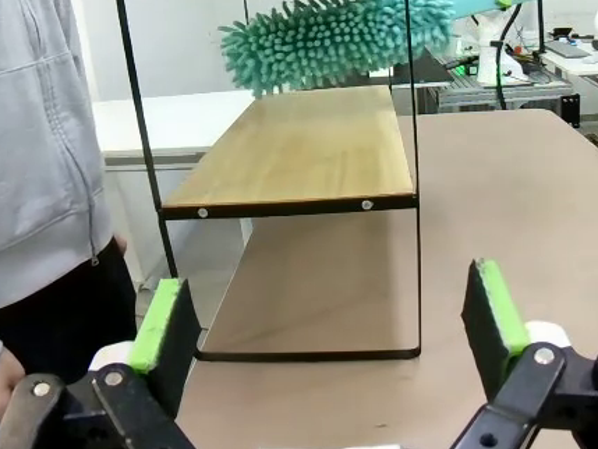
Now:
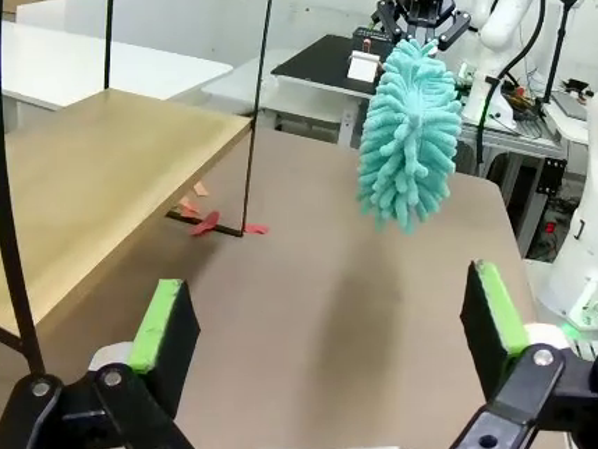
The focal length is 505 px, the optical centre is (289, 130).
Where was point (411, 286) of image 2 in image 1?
[536, 179]
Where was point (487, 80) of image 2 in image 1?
[491, 44]
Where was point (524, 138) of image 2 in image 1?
[538, 85]
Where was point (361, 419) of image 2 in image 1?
[564, 253]
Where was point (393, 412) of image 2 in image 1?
[579, 244]
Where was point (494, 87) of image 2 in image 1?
[499, 49]
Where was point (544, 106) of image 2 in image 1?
[542, 56]
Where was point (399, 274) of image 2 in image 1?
[522, 175]
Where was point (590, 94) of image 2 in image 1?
[575, 35]
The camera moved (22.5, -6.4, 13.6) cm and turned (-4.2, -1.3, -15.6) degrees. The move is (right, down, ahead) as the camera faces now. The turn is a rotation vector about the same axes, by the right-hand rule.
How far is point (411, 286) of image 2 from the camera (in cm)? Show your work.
Same point in image 1: (536, 179)
Lens distortion: too large to triangulate
Estimated depth ≈ 59.0 cm
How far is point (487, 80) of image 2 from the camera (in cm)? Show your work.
Same point in image 1: (491, 44)
Lens distortion: too large to triangulate
Estimated depth ≈ 179.7 cm
